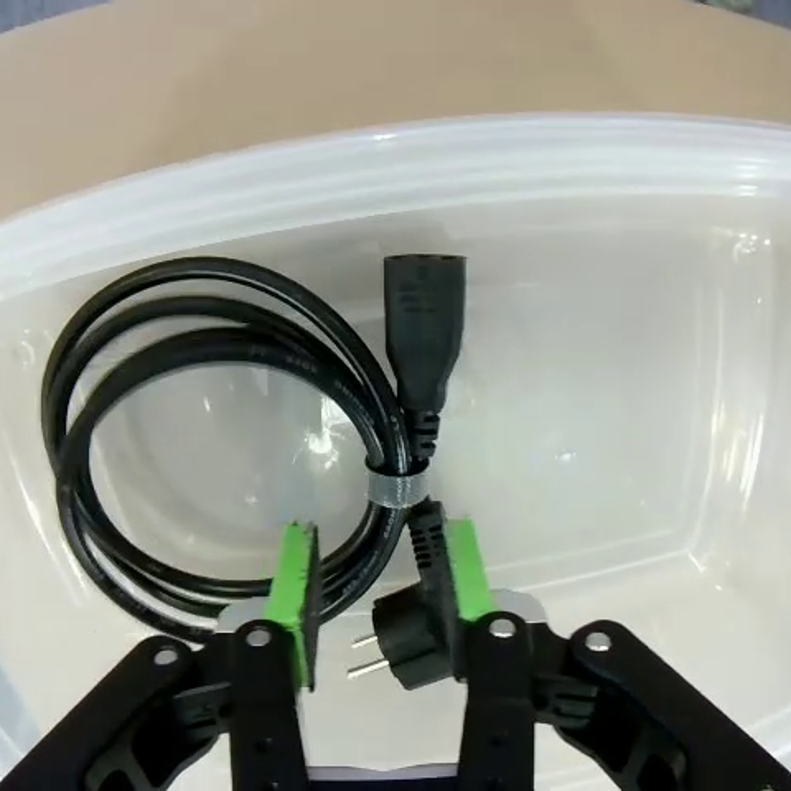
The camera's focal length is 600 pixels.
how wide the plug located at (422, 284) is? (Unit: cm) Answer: 1.9
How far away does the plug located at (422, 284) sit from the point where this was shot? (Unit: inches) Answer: 6.2
